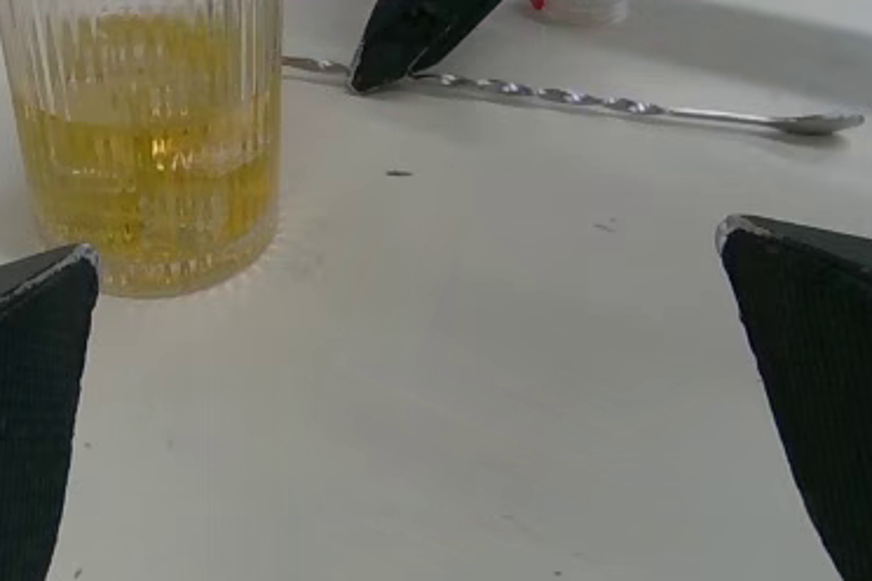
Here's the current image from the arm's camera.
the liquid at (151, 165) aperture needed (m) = 0.064
